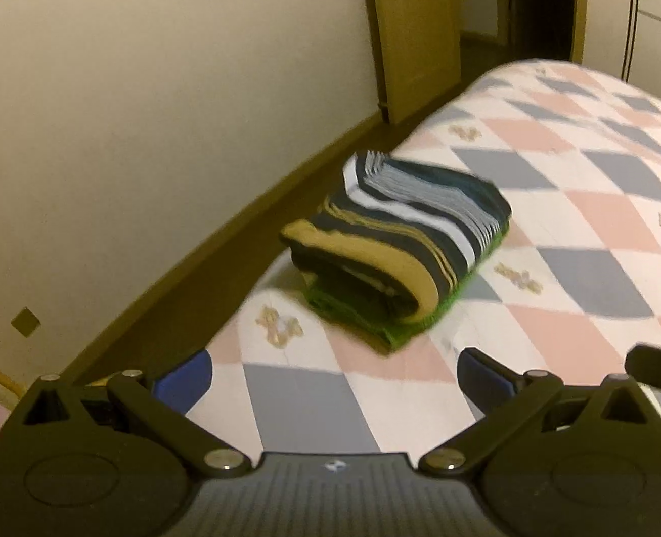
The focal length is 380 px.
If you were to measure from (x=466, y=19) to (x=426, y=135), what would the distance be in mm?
3113

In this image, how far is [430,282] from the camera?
37.8cm

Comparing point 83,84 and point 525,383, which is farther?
point 83,84

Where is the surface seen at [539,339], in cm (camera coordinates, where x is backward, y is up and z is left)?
(-42.8, -9.3, -27.1)

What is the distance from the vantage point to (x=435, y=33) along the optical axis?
1847 millimetres

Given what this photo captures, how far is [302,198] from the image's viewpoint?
1.67m

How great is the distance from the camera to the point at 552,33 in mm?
2662

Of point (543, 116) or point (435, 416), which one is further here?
point (543, 116)

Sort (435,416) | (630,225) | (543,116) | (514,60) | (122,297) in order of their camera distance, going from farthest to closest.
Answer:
(514,60) → (122,297) → (543,116) → (630,225) → (435,416)

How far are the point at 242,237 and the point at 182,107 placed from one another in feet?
1.98

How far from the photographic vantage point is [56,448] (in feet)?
0.17

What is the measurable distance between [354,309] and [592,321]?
0.34 metres

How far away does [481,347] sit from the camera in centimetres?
42.8

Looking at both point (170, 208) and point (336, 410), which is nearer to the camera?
point (336, 410)

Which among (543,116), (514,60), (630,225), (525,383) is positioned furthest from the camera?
(514,60)

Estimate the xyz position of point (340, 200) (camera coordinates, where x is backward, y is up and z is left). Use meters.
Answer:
(-0.495, 0.090, -0.013)

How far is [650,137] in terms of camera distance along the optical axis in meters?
0.67

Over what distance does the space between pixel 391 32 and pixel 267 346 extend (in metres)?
1.73

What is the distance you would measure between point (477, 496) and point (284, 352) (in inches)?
16.69

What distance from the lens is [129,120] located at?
3.277 ft

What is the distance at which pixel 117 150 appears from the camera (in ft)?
3.33

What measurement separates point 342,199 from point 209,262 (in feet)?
3.66

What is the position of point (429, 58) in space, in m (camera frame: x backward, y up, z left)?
(-1.934, 1.247, -0.581)
